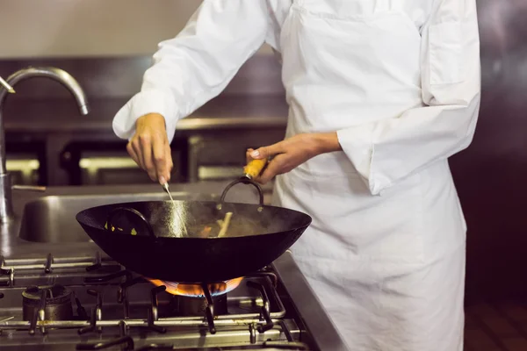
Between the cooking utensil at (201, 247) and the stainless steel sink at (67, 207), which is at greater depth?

stainless steel sink

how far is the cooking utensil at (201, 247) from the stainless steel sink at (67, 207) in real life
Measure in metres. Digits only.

0.864

